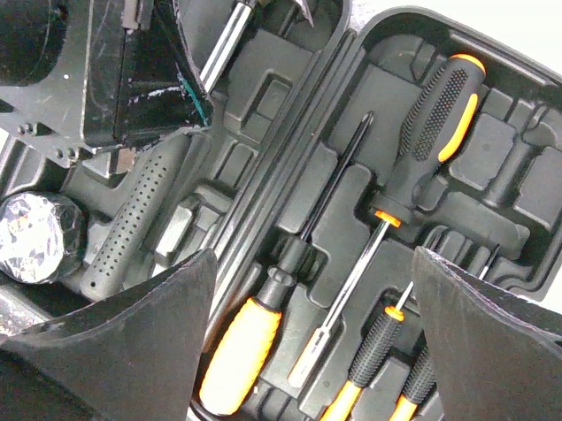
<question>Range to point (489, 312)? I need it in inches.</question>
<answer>3.2 in</answer>
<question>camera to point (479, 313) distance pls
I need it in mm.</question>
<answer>85 mm</answer>
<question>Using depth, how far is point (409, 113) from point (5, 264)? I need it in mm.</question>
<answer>248 mm</answer>
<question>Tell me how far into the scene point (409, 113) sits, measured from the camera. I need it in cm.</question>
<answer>20.0 cm</answer>
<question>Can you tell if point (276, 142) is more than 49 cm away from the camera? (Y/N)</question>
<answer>N</answer>
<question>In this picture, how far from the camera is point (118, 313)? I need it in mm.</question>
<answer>88 mm</answer>
